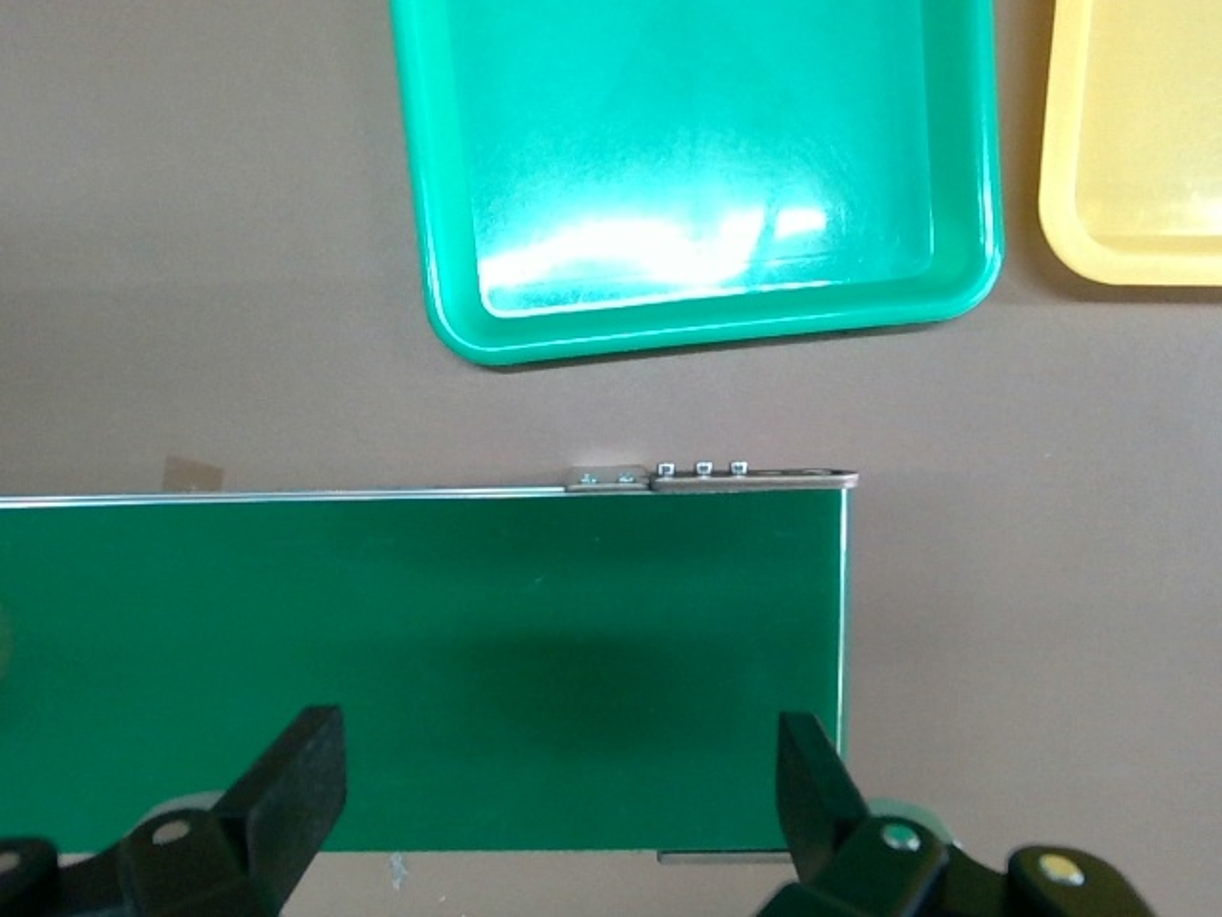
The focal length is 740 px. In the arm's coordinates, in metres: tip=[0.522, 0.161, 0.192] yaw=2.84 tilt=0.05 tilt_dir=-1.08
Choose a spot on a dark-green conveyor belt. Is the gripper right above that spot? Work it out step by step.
Dark-green conveyor belt: pixel (422, 652)
Where the gripper would land: (597, 587)
Gap right in the picture: about -0.071 m
Gap up in the picture: about -0.027 m
Picture right, in the arm's axes = (cos(yaw), sin(yaw)) = (cos(2.84), sin(2.84)) = (-0.955, 0.297)
Picture up, in the arm's axes = (-sin(yaw), cos(yaw)) = (-0.297, -0.955)
Move = gap right * picture right + gap up * picture up = -0.071 * (-0.955, 0.297) + (-0.027) * (-0.297, -0.955) = (0.076, 0.005) m
New position = tip + move = (0.522, 0.161) + (0.076, 0.005) = (0.598, 0.166) m
Distance to move = sqrt(0.076^2 + 0.005^2) = 0.076 m
Lined up (within 0.02 m)? 0.076 >= 0.02, so no
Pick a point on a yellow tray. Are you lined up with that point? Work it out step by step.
Yellow tray: pixel (1137, 151)
Where the gripper would land: (597, 587)
Gap right in the picture: about 0.242 m
Gap up in the picture: about 0.183 m
Picture right, in the arm's axes = (cos(yaw), sin(yaw)) = (cos(2.84), sin(2.84)) = (-0.955, 0.297)
Picture up, in the arm's axes = (-sin(yaw), cos(yaw)) = (-0.297, -0.955)
Move = gap right * picture right + gap up * picture up = 0.242 * (-0.955, 0.297) + 0.183 * (-0.297, -0.955) = (-0.285, -0.103) m
New position = tip + move = (0.522, 0.161) + (-0.285, -0.103) = (0.237, 0.058) m
Distance to move = sqrt((-0.285)^2 + (-0.103)^2) = 0.303 m
Lined up (within 0.02 m)? 0.303 >= 0.02, so no
